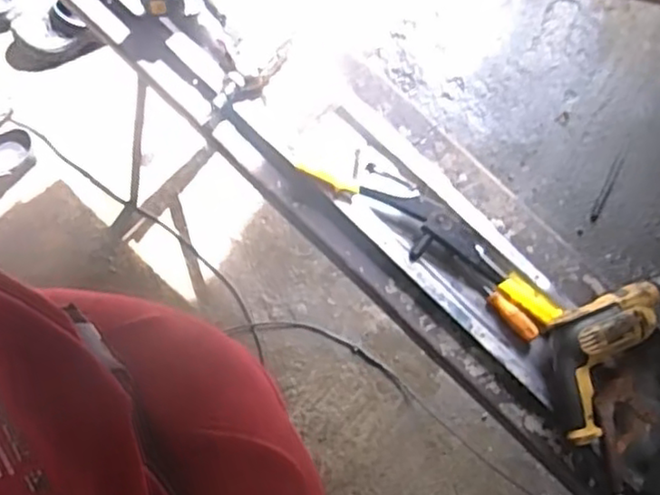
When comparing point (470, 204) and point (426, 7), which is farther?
point (426, 7)

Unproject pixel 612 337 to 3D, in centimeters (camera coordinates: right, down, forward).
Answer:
(39.9, 13.1, 95.9)

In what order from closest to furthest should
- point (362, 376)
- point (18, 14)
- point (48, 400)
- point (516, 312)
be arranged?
1. point (48, 400)
2. point (516, 312)
3. point (362, 376)
4. point (18, 14)

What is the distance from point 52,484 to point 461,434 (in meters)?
1.303

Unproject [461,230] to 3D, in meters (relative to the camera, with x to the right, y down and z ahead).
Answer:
(0.194, -0.020, 1.015)

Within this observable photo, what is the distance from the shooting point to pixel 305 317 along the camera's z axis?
149.8cm

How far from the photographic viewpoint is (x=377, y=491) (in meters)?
1.394

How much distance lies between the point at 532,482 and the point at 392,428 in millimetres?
317

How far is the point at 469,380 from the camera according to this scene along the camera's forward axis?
3.270 ft

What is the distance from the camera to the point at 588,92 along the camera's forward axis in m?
1.699

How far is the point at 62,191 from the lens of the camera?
1523 mm

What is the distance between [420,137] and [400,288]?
0.808ft

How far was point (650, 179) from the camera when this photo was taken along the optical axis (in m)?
1.634

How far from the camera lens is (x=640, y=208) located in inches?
63.46

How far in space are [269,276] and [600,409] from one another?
779mm

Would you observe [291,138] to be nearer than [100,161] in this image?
Yes

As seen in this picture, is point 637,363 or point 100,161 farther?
point 100,161

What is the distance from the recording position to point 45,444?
0.821ft

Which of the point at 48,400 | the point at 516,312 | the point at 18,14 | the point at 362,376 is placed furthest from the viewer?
the point at 18,14

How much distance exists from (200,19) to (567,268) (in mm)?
692

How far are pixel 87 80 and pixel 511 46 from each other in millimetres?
1004

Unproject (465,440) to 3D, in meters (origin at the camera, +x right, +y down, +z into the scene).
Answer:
(0.295, 0.423, 1.435)

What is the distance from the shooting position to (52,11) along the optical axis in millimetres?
1585
